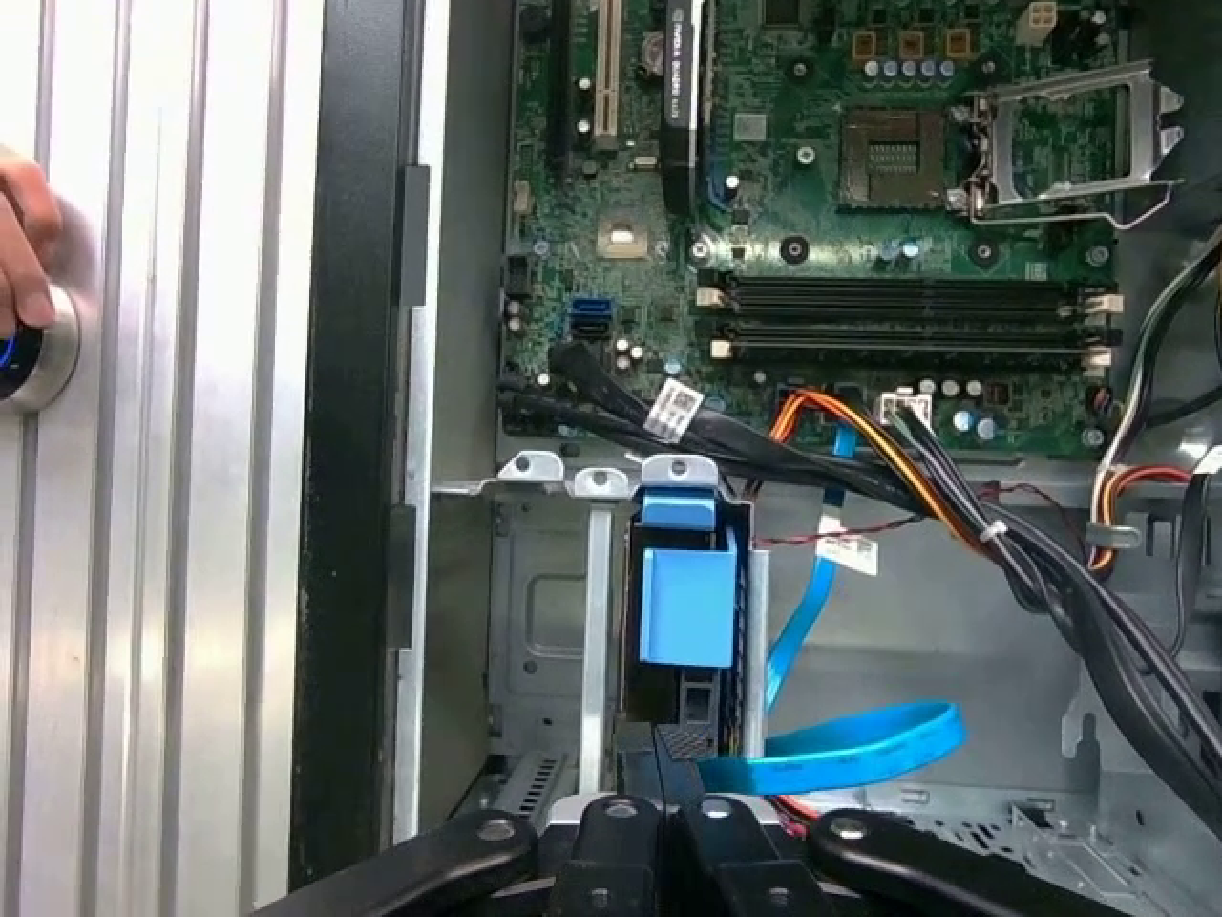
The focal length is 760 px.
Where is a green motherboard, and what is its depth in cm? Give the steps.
Position in the image: (833, 104)
Edges: (511, 199), (1109, 230)
Apparent size = sqrt((1109 - 511)**2 + (230 - 199)**2) = 599 px
Real size ~ 24.1 cm
Distance from the camera = focal length * real size / apparent size = 760 * 24.1 / 599 = 30.6 cm
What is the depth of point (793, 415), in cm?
27.4
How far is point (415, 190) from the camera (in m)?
0.17
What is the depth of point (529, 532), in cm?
33.5
